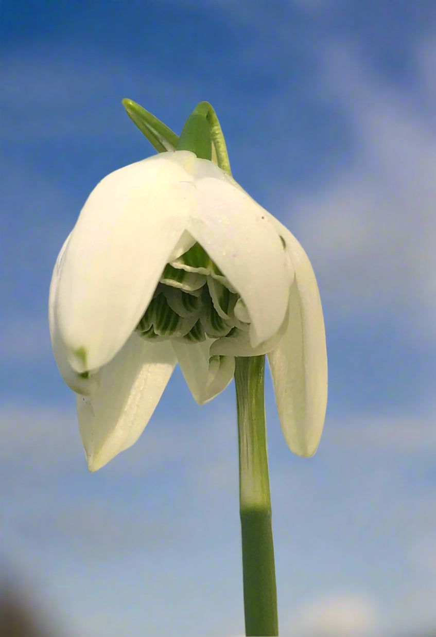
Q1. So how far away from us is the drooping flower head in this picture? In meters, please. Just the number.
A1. 0.097

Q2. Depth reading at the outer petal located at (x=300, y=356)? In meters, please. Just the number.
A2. 0.098

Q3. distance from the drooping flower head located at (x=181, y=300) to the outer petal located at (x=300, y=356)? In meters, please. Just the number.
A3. 0.012

